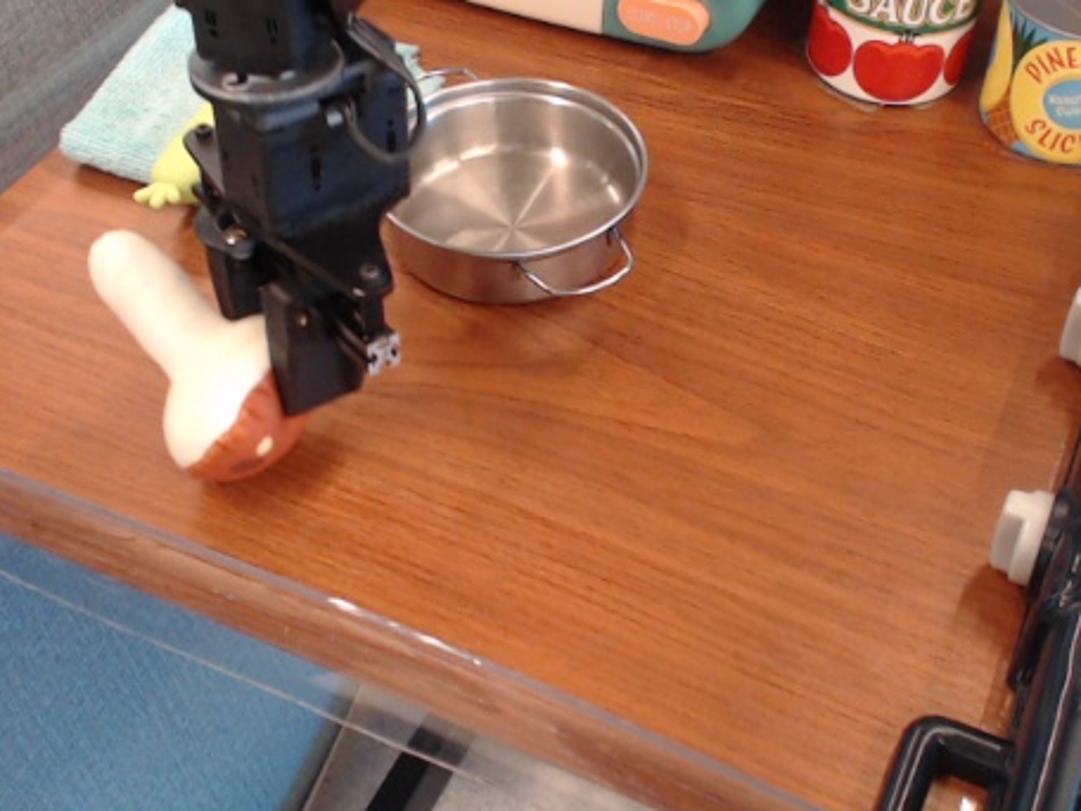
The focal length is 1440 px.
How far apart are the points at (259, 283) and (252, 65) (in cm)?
9.2
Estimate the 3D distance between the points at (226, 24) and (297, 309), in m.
0.080
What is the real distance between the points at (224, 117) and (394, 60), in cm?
4.9
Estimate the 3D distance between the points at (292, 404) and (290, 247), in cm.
5.7
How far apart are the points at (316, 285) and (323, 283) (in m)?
0.002
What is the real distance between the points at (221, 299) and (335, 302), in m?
0.054
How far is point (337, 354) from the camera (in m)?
0.434
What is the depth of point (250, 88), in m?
0.371
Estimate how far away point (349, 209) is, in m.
0.411
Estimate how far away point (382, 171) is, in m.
0.413
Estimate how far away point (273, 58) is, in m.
0.370
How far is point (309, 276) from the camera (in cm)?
40.4
